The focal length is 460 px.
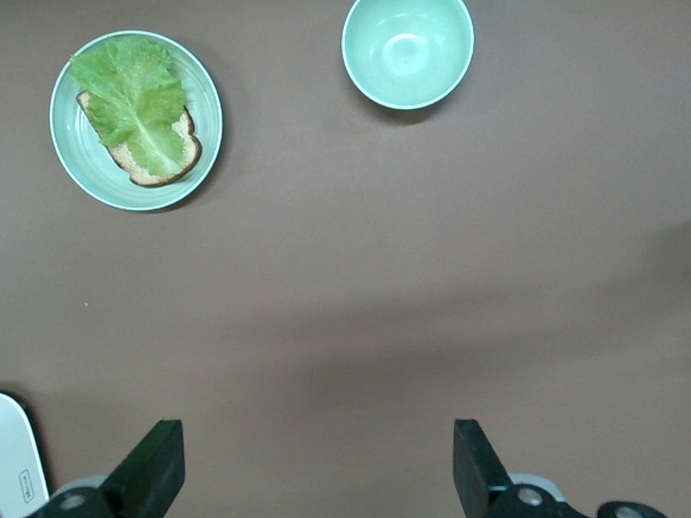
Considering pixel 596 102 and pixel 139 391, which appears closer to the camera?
pixel 596 102

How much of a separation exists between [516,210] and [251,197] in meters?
0.311

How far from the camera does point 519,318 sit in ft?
1.795

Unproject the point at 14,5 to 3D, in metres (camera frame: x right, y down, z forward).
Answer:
(-0.386, -0.297, 0.534)

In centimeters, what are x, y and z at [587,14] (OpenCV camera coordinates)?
(27.0, -27.3, 50.5)

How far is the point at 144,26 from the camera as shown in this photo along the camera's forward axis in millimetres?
530

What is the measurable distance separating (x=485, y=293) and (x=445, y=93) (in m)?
0.234

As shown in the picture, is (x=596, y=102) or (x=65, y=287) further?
(x=65, y=287)

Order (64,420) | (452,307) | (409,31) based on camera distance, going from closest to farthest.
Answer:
1. (409,31)
2. (452,307)
3. (64,420)

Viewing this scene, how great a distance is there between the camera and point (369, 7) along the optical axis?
1.570 ft

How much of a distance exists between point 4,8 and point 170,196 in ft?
0.962

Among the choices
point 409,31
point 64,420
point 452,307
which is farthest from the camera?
point 64,420

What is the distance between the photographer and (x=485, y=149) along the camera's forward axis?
1.730 feet

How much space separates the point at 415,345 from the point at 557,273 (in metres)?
0.189

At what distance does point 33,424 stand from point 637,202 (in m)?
0.796

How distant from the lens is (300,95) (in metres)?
0.531

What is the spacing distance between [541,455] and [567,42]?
491 mm

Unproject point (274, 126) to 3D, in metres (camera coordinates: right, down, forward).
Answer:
(-0.083, -0.155, 0.536)

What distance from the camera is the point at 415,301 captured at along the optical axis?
55.1 cm

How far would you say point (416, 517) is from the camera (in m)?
0.582

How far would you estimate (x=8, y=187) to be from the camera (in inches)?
22.00

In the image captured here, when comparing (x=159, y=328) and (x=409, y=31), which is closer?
(x=409, y=31)

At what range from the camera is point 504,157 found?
1.729 ft
